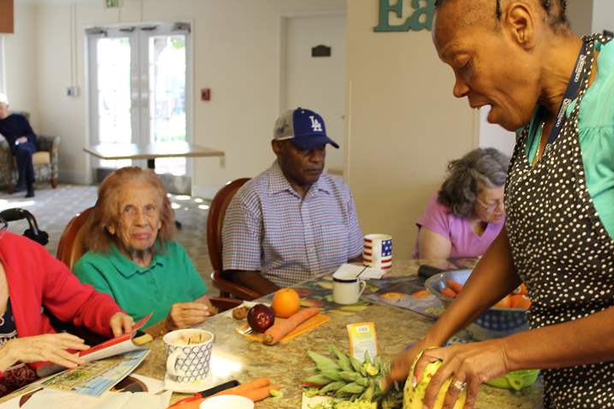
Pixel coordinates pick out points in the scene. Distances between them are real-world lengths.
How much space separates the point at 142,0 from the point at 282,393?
350 inches

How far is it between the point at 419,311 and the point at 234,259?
955 millimetres

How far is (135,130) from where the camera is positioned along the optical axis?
9.99 m

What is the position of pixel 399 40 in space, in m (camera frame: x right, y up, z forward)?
(0.54, 0.96, 4.16)

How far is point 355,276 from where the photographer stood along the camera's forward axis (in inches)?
86.7

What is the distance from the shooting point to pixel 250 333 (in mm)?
1809

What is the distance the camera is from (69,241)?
232cm

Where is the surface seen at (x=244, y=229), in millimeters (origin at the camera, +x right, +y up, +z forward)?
(-246, -99, 2792)

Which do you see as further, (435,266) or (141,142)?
(141,142)

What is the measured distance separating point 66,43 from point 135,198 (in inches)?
358

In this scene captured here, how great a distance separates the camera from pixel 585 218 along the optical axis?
1045 millimetres

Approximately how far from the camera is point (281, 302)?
6.29ft

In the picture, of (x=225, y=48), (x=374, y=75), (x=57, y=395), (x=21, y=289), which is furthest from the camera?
(x=225, y=48)

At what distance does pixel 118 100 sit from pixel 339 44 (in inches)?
153

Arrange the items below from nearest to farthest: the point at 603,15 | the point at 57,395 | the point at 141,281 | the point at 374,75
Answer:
the point at 57,395
the point at 141,281
the point at 374,75
the point at 603,15

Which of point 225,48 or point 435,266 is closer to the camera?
point 435,266

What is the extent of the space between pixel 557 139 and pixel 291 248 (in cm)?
183

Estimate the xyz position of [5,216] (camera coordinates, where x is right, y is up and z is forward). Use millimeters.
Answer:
(-978, -40, 2311)

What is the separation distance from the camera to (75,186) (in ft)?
34.9

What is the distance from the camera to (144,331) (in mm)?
2121

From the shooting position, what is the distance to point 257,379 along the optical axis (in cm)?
152

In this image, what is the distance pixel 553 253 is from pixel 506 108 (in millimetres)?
242

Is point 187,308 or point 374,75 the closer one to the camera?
point 187,308
